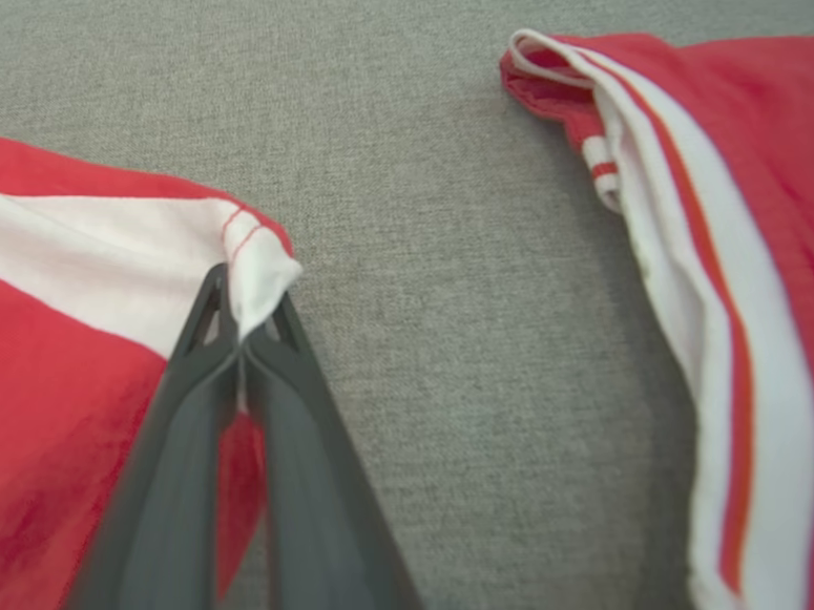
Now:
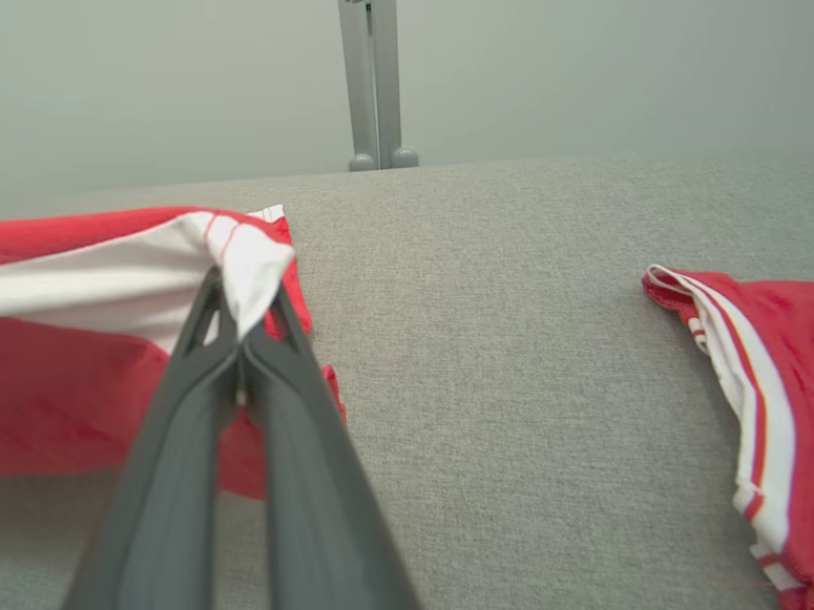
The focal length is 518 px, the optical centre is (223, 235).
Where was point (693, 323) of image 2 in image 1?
[594, 149]
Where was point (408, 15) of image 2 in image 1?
out of view
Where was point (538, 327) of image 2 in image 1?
[317, 181]
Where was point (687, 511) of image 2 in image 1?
[564, 576]
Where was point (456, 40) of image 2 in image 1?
out of view
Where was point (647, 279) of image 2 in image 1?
[509, 62]
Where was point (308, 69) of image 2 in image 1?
out of view
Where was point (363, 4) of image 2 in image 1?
out of view
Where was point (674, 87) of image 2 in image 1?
out of view
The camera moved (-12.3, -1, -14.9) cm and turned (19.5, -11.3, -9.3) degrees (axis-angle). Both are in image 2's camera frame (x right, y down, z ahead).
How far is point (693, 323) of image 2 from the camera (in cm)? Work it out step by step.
Same point in image 1: (594, 149)
Lens distortion: too large to triangulate
Depth by eye: about 24.9 cm
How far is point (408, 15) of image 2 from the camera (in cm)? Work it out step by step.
Same point in image 1: out of view, so can't triangulate
Depth by eye: about 70.3 cm
